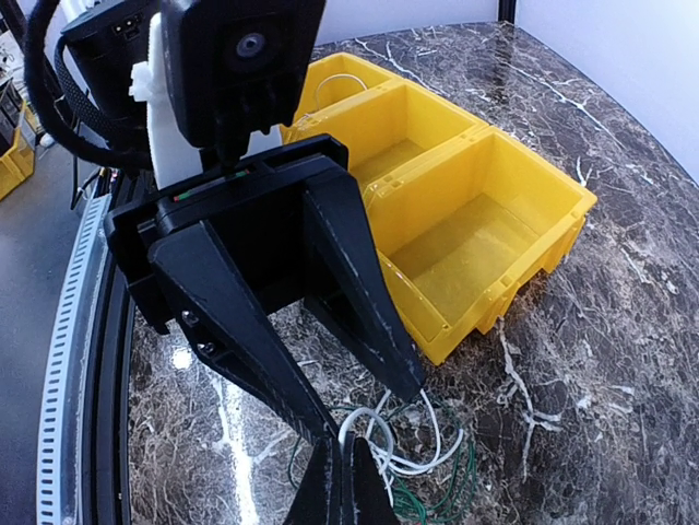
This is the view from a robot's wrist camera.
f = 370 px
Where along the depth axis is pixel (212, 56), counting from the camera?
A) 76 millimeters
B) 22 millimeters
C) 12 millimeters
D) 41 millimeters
A)
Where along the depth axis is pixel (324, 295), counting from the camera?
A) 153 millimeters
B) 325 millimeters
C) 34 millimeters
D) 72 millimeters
A)
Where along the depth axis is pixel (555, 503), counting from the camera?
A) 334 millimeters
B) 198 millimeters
B)
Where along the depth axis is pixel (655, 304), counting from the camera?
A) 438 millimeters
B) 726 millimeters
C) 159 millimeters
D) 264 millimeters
D)
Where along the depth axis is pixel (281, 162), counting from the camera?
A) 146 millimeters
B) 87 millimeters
A)
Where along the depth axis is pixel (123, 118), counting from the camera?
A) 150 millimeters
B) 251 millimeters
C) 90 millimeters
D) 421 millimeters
A)
